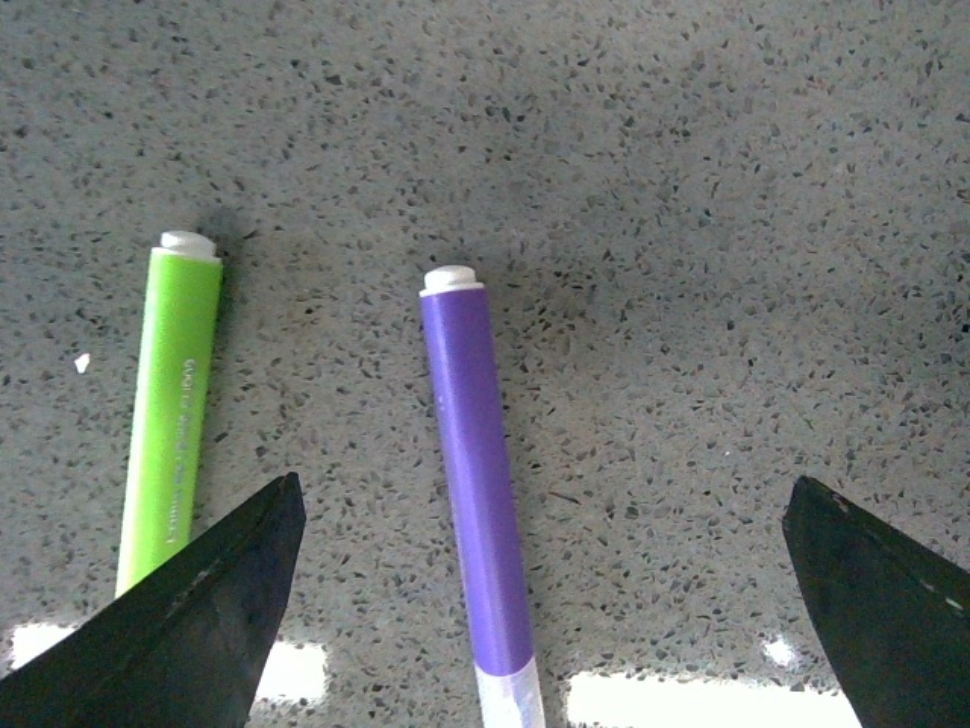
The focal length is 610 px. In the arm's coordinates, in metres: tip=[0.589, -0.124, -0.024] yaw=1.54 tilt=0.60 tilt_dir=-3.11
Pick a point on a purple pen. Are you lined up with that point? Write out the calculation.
Purple pen: pixel (452, 296)
Going straight down, the gripper lands at: (526, 473)
Offset right in the image ≈ -0.017 m
Offset up in the image ≈ 0.040 m
Image right, in the arm's axes = (cos(yaw), sin(yaw)) = (cos(1.54), sin(1.54)) = (0.031, 1.000)
Image up, in the arm's axes = (-sin(yaw), cos(yaw)) = (-1.000, 0.031)
Move = offset right × image right + offset up × image up = -0.017 × (0.031, 1.000) + 0.040 × (-1.000, 0.031) = (-0.041, -0.016) m
New position = tip + move = (0.589, -0.124) + (-0.041, -0.016) = (0.548, -0.140) m
Length of the move = √((-0.041)² + (-0.016)²) = 0.044 m
Lined up (within 0.02 m)? 0.044 ≥ 0.02, so no
